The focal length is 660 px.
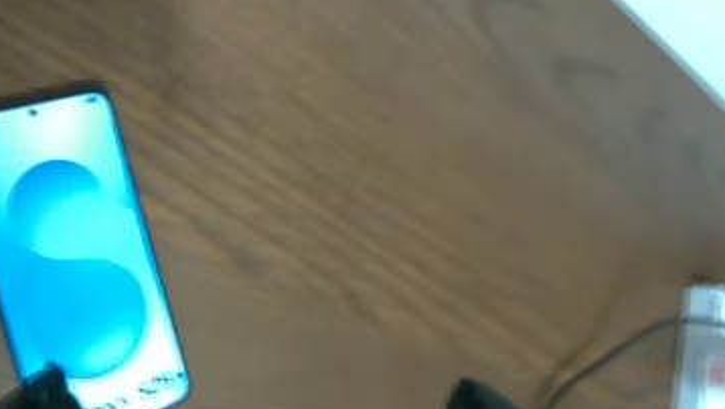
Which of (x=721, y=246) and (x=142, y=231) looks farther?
(x=721, y=246)

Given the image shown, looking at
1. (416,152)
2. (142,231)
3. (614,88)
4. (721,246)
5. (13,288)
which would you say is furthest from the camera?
(721,246)

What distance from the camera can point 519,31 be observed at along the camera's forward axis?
533 mm

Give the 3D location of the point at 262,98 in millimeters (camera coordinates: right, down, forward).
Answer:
(-58, -60, 368)

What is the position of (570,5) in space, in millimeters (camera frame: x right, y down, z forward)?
(172, -169, 583)

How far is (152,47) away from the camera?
12.78 inches

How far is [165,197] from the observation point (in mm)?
326

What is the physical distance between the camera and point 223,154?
350mm

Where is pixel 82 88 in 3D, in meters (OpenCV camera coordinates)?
(-0.135, -0.056, 0.298)

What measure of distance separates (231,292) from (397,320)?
0.410 ft

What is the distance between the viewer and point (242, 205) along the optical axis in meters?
0.357

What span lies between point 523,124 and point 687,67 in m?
0.288

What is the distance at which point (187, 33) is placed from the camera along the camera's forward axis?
338 millimetres

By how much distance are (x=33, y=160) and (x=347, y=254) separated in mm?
195

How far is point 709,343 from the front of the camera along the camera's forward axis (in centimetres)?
65.4

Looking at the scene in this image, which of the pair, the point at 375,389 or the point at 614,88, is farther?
the point at 614,88

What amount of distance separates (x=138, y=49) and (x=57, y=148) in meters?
0.071

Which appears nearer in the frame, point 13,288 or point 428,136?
point 13,288

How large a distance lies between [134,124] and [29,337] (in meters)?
0.113

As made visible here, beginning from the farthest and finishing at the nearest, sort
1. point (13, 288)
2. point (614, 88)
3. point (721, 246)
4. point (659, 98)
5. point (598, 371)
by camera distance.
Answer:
point (721, 246) > point (659, 98) > point (614, 88) > point (598, 371) > point (13, 288)

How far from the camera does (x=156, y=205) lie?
0.322 meters

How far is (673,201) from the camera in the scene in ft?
2.242

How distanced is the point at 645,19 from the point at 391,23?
33.1 centimetres
